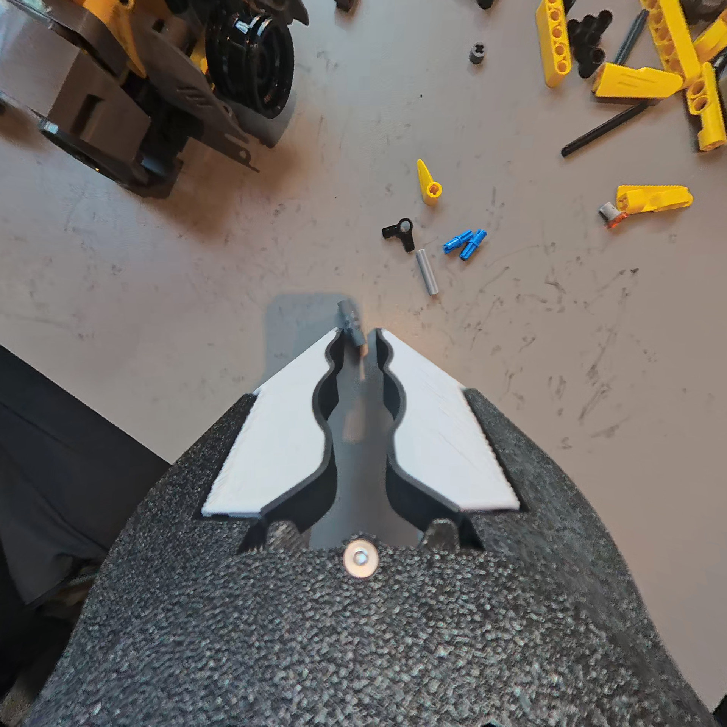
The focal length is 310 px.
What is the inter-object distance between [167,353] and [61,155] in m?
0.108

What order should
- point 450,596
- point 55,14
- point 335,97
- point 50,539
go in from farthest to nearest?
1. point 50,539
2. point 335,97
3. point 55,14
4. point 450,596

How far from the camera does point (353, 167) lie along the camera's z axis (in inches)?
6.04

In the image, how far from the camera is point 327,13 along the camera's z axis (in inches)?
5.92

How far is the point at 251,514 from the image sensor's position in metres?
0.062

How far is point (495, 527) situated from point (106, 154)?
0.562ft

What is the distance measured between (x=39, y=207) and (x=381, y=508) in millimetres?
227

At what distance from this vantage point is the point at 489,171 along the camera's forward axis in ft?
0.510

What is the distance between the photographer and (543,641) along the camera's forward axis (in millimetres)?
43

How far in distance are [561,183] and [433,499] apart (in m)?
0.175

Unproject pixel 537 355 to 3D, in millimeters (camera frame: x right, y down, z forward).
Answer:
(91, -4, 159)

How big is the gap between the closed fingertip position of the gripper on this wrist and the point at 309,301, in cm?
3.2

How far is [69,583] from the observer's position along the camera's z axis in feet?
0.797

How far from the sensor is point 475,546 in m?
0.060

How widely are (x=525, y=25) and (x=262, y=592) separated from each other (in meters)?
0.250

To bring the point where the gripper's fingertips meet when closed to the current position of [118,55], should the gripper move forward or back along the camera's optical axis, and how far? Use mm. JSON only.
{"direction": "back", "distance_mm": 47}

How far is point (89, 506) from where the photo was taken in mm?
247

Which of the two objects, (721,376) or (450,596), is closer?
(450,596)

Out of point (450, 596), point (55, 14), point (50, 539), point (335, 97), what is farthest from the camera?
point (50, 539)

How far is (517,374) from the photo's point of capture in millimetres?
159

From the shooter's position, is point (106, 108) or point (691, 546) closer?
point (106, 108)

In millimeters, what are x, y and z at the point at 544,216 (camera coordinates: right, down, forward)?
(93, -75, 157)

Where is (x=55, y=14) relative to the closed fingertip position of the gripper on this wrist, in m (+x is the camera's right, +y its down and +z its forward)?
(-0.095, -0.094, -0.058)

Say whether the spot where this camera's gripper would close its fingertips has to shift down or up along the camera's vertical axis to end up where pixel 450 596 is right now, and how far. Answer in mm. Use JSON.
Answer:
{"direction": "down", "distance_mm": 50}

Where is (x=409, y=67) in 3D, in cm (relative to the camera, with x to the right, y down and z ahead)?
(2.3, -14.8, 15.2)

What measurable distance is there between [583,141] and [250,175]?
0.166 metres

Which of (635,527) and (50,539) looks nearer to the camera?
(635,527)
